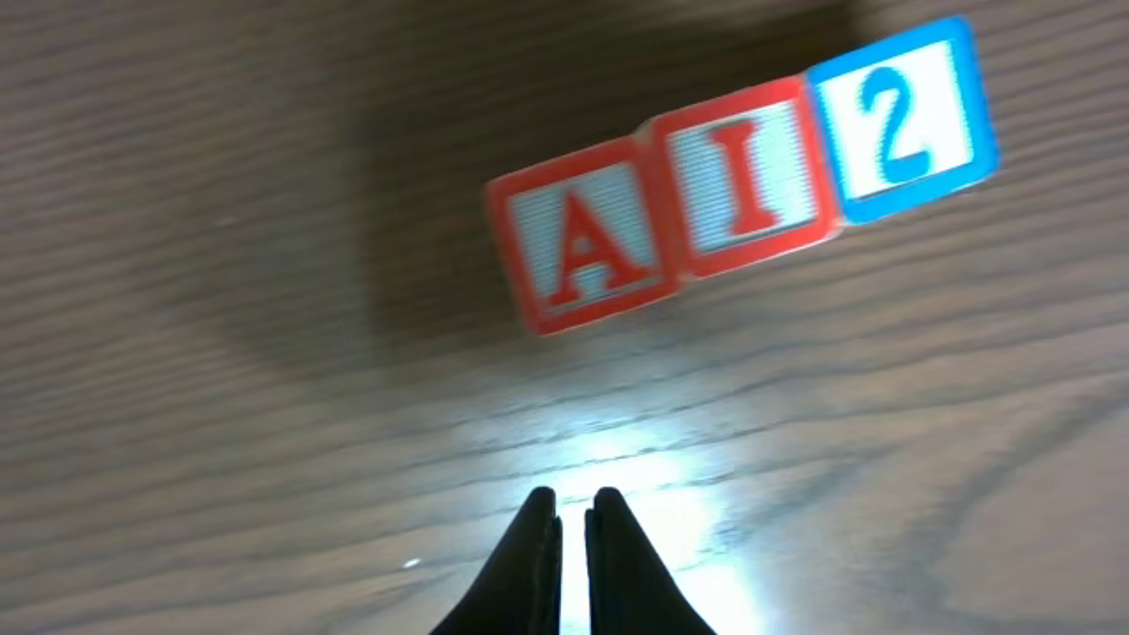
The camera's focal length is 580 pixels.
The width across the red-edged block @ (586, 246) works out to 28 mm.
